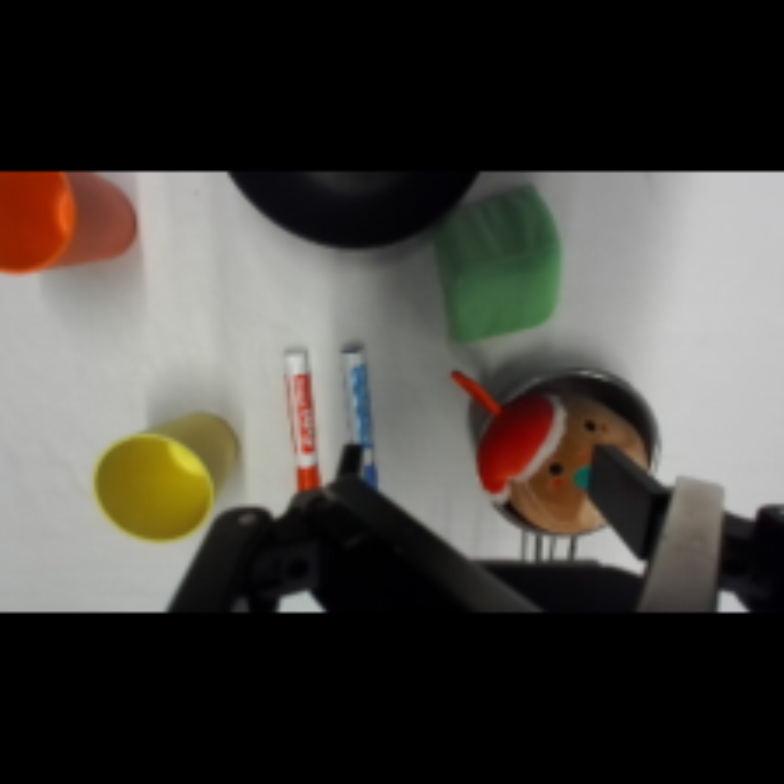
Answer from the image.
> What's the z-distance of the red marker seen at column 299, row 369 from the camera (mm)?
328 mm
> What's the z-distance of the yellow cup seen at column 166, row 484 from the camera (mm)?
337 mm
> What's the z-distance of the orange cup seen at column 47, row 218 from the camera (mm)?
294 mm
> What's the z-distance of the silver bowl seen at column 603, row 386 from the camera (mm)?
301 mm
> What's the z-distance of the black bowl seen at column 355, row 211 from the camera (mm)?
291 mm
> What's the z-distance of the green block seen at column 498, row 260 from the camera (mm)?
279 mm
